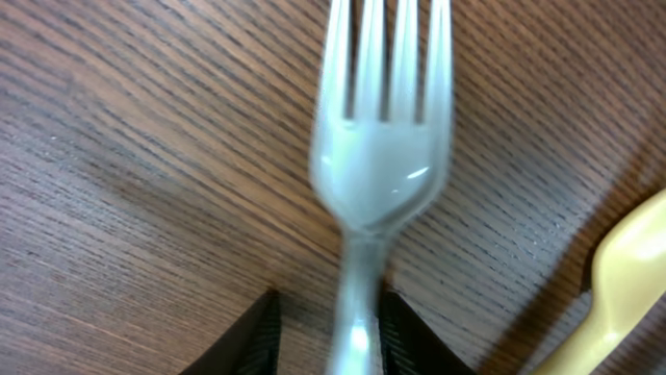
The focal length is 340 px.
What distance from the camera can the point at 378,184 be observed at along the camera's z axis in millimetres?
83

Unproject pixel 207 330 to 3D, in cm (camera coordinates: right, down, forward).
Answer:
(-3.7, 4.2, 9.9)

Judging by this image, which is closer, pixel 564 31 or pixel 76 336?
pixel 564 31

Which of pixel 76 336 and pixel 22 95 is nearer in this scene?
pixel 22 95

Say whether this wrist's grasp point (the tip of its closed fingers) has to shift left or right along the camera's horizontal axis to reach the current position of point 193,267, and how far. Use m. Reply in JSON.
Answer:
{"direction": "left", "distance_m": 0.037}

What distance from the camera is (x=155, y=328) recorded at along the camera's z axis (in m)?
0.098

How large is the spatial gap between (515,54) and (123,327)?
0.418 ft

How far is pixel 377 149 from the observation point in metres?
0.080

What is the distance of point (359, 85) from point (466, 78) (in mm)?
26

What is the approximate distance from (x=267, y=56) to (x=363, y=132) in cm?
2.7

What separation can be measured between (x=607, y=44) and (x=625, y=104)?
1.6 cm

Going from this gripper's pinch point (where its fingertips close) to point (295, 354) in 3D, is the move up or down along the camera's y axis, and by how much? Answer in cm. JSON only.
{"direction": "down", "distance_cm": 1.8}

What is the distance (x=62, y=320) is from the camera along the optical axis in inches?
3.77

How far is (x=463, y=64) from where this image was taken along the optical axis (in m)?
0.078

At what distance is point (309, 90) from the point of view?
78 millimetres

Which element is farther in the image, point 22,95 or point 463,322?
point 463,322

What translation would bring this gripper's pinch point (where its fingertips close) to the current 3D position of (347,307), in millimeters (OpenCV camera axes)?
(5, 1, 3)

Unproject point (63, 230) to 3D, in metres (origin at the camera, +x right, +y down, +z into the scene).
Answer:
(-0.070, 0.011, 0.086)

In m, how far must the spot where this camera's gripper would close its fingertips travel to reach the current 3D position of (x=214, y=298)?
0.033

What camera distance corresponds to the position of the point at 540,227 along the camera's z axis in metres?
0.093

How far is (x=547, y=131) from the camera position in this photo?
84 millimetres

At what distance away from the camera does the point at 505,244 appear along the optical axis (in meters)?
0.095

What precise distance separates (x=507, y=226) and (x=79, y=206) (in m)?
0.112

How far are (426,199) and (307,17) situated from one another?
0.052 metres

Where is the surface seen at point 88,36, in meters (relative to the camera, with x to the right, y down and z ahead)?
(-0.052, -0.032, 0.071)
